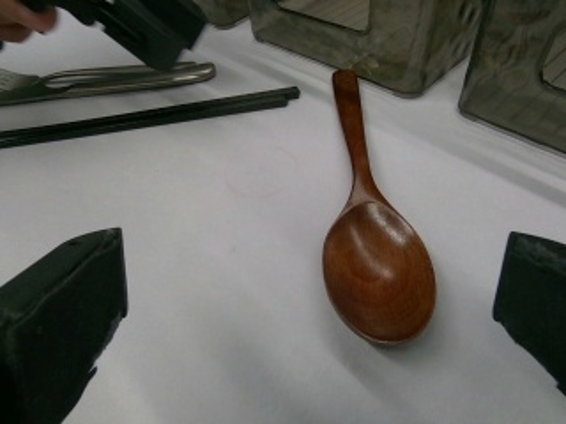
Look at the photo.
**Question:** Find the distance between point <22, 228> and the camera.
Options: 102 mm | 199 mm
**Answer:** 199 mm

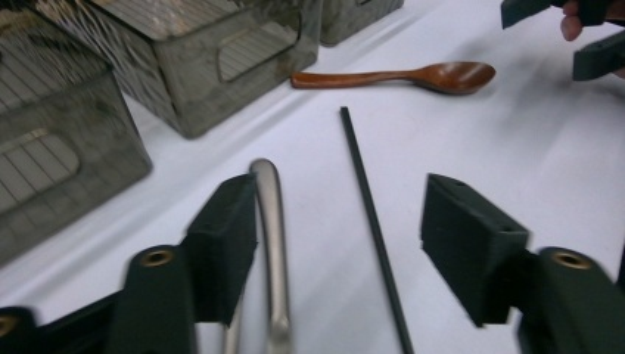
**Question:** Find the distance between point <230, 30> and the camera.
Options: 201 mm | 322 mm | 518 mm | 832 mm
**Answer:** 201 mm

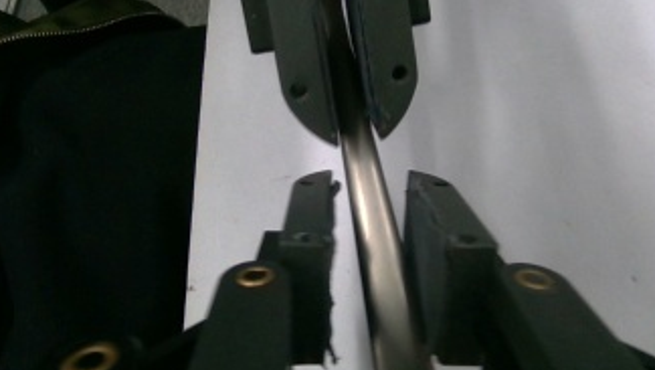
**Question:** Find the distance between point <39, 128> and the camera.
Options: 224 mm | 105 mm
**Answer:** 224 mm

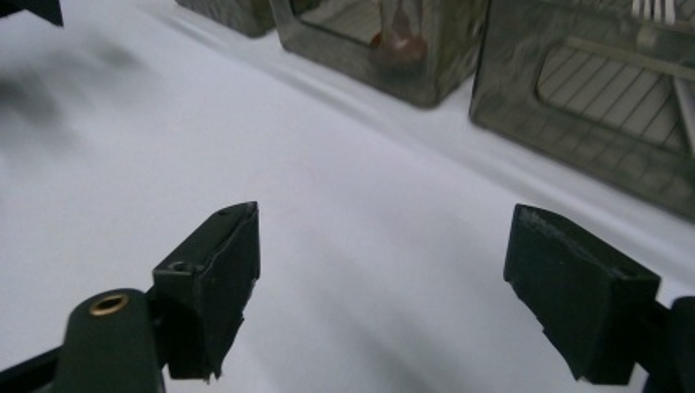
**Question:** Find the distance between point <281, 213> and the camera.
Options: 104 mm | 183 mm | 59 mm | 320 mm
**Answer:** 183 mm

